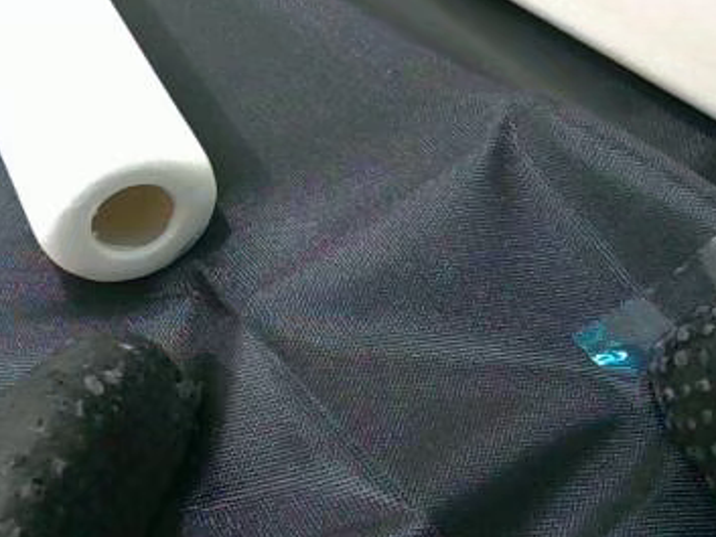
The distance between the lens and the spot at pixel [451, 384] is 4.0in.
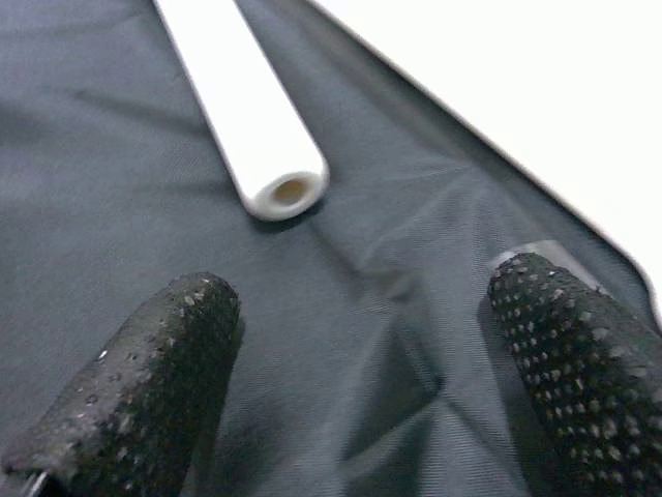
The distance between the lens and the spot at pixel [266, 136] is 4.8in.
